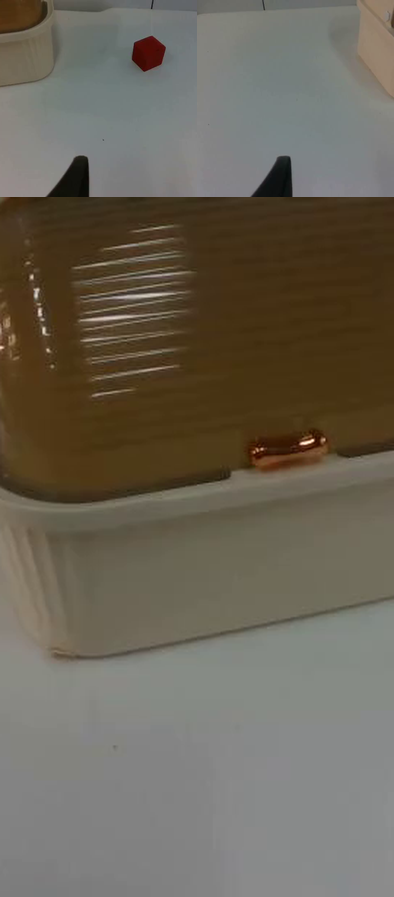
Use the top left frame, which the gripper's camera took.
<question>Does the width of the red block near 149,53 exceed 4cm? Return a boolean.</question>
<answer>true</answer>
<question>please estimate depth for the box near 10,57
Answer in centimeters. Just the number.</question>
<answer>47.1</answer>
<question>How far is the worktop near 133,123 from me, looking through this camera? Answer in centimeters. Just the number.</question>
<answer>47.4</answer>
<question>Depth estimate for the red block near 149,53, please. Answer in centimeters. Just the number.</question>
<answer>53.5</answer>
